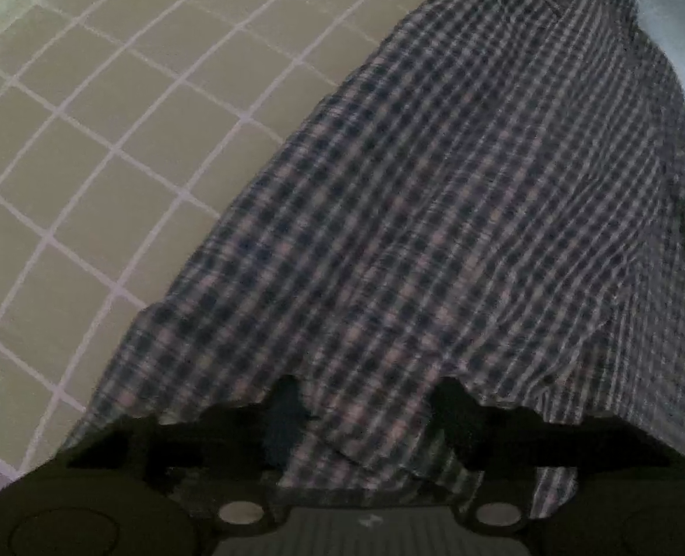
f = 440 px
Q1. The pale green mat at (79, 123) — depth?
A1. 14.2 centimetres

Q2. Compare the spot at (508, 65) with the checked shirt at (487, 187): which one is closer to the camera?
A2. The checked shirt at (487, 187)

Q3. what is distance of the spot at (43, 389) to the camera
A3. 11.8 centimetres

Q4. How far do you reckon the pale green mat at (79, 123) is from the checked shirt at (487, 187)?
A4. 17.4 centimetres

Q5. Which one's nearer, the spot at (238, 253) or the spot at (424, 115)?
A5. The spot at (238, 253)

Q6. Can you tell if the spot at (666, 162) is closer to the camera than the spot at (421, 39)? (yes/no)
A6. No

